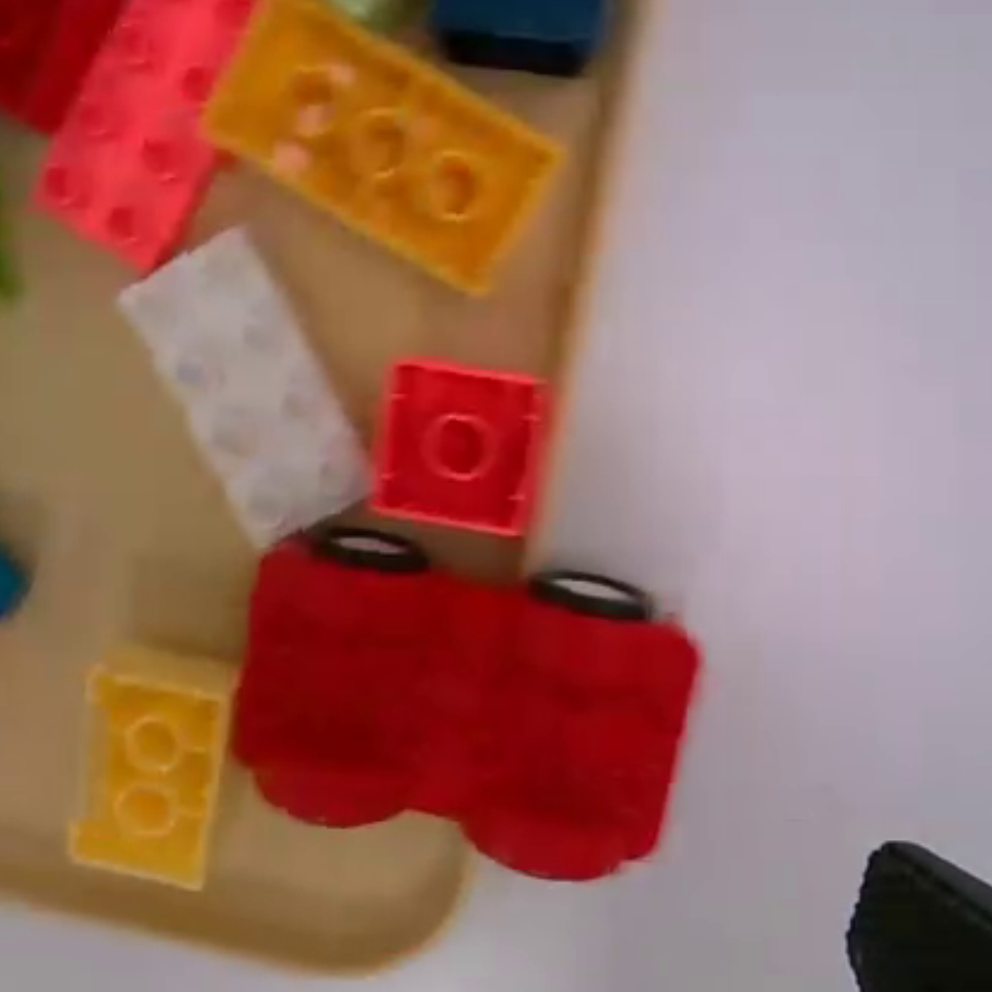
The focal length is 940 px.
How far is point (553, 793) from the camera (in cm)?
19.4
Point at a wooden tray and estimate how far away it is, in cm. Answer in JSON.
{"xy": [46, 899], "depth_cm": 23.8}
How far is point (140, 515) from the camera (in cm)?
22.4
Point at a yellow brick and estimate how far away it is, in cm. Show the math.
Pixel: (152, 781)
Edges: (137, 876), (166, 654)
Size in the image = √((166 - 137)² + (876 - 654)²) = 224 px
True size ≈ 5.2 cm
Distance from the camera = focal length · true size / size in the image = 940 · 5.2 / 224 = 21.8 cm
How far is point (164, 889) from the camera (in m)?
0.24
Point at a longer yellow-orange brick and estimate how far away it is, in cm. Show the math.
Pixel: (380, 140)
Edges: (236, 50), (523, 226)
Size in the image = √((523 - 236)² + (226 - 50)²) = 337 px
True size ≈ 6.5 cm
Distance from the camera = focal length · true size / size in the image = 940 · 6.5 / 337 = 18.1 cm
